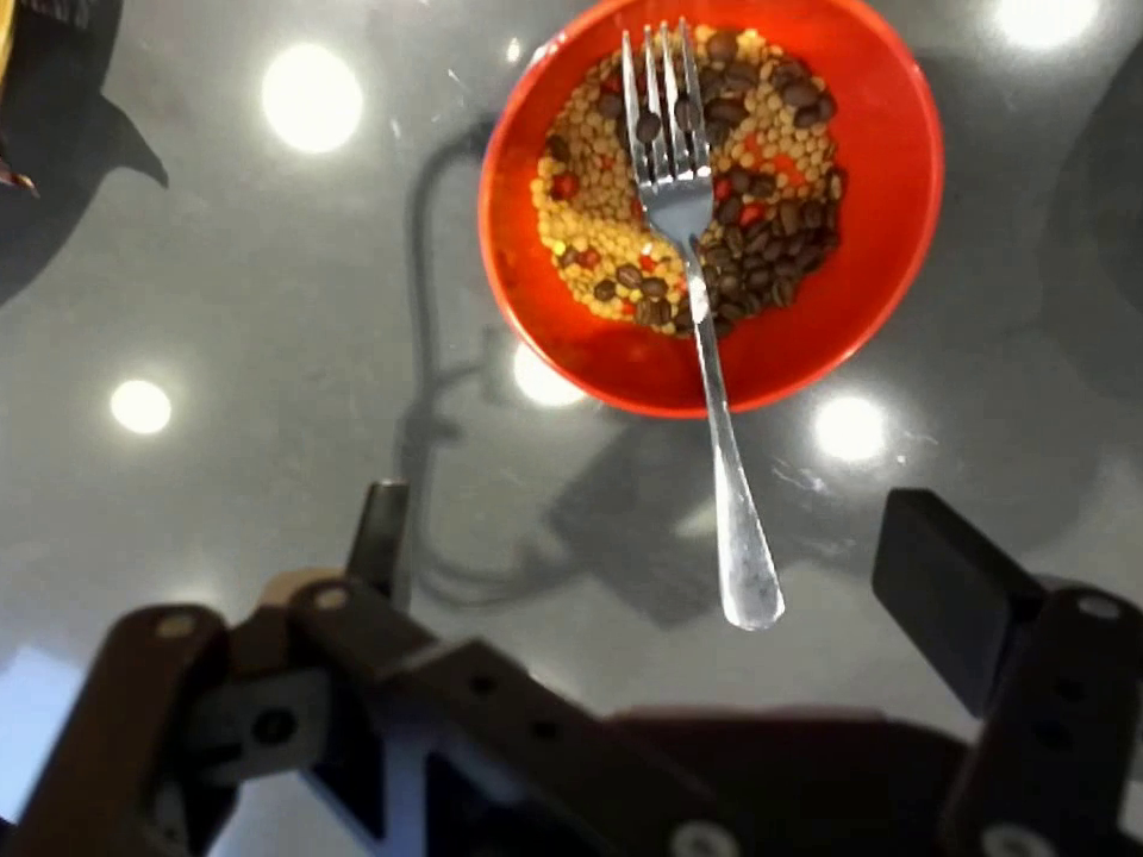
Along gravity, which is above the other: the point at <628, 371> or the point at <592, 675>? point at <628, 371>
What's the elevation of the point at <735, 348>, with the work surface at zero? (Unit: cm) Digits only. 2.3
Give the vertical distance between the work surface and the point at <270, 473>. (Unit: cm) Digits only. 0.0
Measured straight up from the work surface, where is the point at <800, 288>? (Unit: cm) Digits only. 1.8
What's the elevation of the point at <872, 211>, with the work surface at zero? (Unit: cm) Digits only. 3.0
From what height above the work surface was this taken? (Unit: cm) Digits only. 32.4
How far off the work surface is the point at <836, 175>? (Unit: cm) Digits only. 1.7
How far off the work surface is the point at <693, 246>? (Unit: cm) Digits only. 2.6
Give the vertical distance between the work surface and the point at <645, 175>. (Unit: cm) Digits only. 1.9
